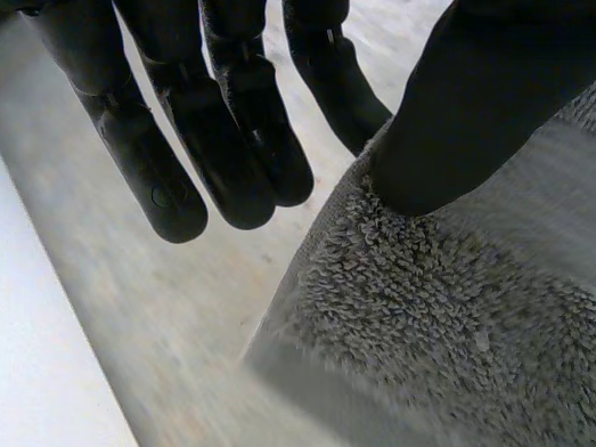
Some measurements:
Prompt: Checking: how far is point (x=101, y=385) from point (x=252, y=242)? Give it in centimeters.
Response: Approximately 31.2 cm.

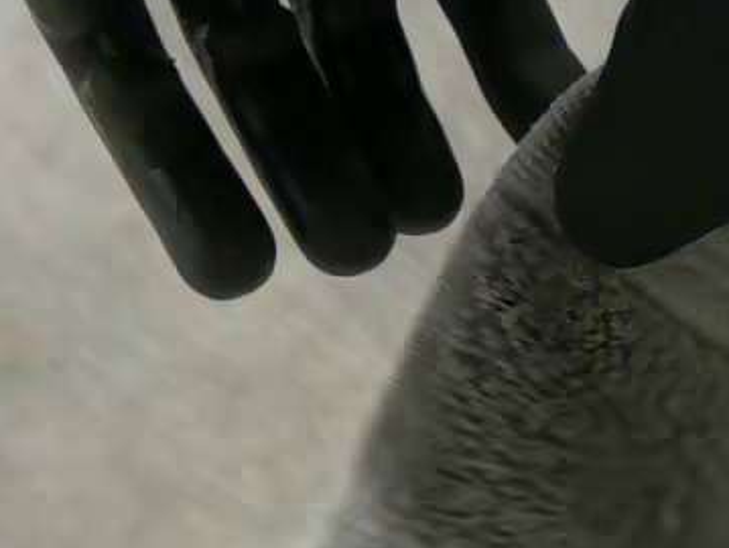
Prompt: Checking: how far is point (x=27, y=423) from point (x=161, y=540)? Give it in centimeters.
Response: Approximately 12.8 cm.

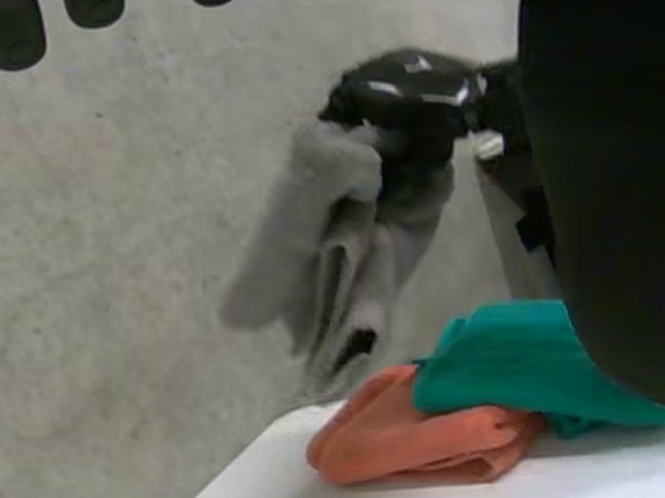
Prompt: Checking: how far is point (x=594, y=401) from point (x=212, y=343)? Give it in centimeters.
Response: Approximately 51.7 cm.

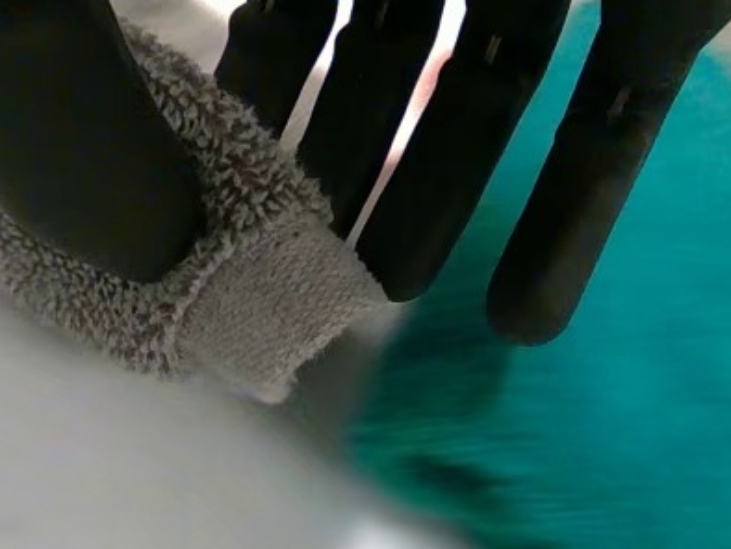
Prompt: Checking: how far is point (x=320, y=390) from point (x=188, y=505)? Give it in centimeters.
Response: Approximately 4.5 cm.

